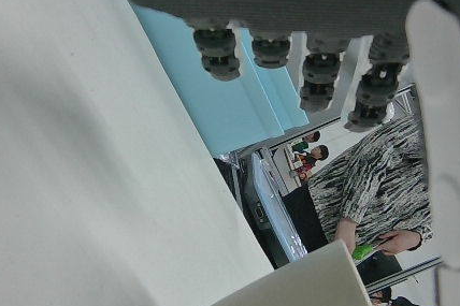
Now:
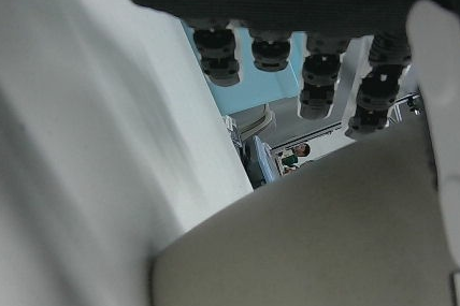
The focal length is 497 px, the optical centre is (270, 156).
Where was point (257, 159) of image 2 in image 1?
[254, 184]
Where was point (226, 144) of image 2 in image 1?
[217, 187]
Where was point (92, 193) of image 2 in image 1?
out of view
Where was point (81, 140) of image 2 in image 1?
[78, 287]
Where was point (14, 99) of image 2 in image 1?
[27, 288]
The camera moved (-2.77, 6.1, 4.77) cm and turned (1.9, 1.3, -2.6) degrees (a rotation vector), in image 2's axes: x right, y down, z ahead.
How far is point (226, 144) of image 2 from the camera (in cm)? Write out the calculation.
Match in image 1: (217, 187)
Lens distortion: small
Without the rotation = (217, 187) rotated by (-1.9, -1.3, 2.6) degrees = (204, 201)
Disparity in y = 201 − 144 = 57 px
Pixels from centre = 201 − 156 = 45 px
Depth = (focal length × move down − pixels from centre × move ahead) ÷ disparity = (497 × 6.1 − 45 × 4.77) ÷ 57 = (3031.7 − 214.65) ÷ 57 = 2817.05 ÷ 57 = 49.4 cm
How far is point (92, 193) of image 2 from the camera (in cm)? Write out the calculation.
Match in image 1: out of view, so can't triangulate
Depth by eye ≈ 14.4 cm
